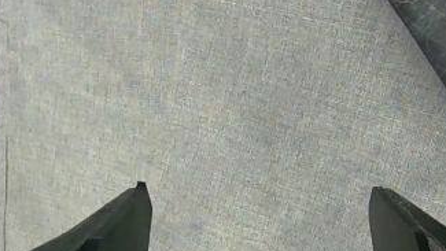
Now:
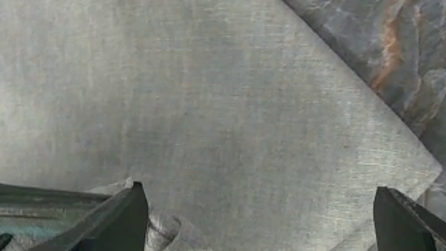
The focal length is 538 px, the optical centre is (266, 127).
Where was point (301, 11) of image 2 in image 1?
[392, 3]
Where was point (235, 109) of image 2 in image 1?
[297, 104]
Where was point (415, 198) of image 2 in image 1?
out of view
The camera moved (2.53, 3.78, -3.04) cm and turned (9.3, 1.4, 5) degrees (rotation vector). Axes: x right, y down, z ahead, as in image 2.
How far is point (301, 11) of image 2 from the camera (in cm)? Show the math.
Match in image 1: (392, 3)
Lens distortion: small
With the camera's turn undone = (392, 3) rotated by (-9.3, -1.4, -5) degrees = (368, 83)
Shift in y = 83 - 11 = 72 px
Pixels from centre = 83 - 127 = -44 px
Depth = (focal length · move down - pixels from centre · move ahead) / shift = (538 · 3.78 - (-44) · (-3.04)) / 72 = (2033.64 - 133.76) / 72 = 1899.88 / 72 = 26.4 cm
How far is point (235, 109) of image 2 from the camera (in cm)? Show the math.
Match in image 1: (297, 104)
Lens distortion: small
With the camera's turn undone = (297, 104) rotated by (-9.3, -1.4, -5) degrees = (286, 189)
Shift in y = 189 - 109 = 80 px
Pixels from centre = 189 - 127 = 62 px
Depth = (focal length · move down - pixels from centre · move ahead) / shift = (538 · 3.78 - 62 · (-3.04)) / 80 = (2033.64 - (-188.48)) / 80 = 2222.12 / 80 = 27.8 cm
